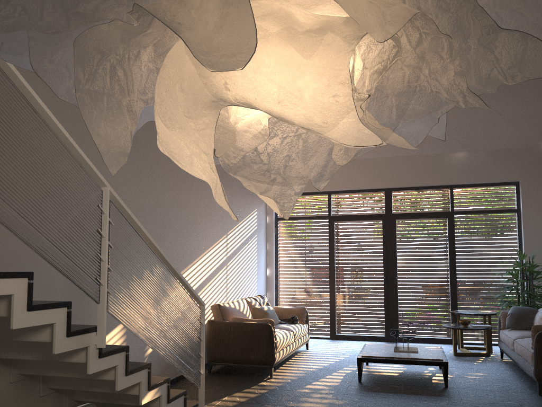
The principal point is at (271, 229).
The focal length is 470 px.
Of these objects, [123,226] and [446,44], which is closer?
[446,44]

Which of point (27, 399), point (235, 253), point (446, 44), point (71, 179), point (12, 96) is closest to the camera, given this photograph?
point (446, 44)

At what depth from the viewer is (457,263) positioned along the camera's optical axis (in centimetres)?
864

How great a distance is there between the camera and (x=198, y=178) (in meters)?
6.48

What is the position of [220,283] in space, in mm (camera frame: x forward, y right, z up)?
(7150, -763, -830)

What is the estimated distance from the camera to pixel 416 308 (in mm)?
8781

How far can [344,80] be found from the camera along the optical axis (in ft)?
2.31

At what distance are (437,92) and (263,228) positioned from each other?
8374mm

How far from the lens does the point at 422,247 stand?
884 cm

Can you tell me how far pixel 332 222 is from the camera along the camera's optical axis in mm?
9278

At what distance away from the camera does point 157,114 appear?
778 millimetres

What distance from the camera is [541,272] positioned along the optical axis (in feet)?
24.8

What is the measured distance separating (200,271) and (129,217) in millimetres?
3343

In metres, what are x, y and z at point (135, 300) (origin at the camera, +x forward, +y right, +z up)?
(3.23, -0.93, -0.49)

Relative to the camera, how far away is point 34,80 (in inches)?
144

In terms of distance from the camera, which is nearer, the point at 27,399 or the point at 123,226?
the point at 123,226

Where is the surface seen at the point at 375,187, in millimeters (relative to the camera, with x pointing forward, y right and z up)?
(9004, 1998, 806)

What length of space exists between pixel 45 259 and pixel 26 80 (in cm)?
185

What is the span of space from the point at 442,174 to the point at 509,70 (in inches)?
336

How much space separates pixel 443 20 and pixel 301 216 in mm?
8810

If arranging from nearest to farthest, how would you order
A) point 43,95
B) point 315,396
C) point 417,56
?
point 417,56 < point 43,95 < point 315,396

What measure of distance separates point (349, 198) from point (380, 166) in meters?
0.87

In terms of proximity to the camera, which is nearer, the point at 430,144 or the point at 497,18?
the point at 497,18
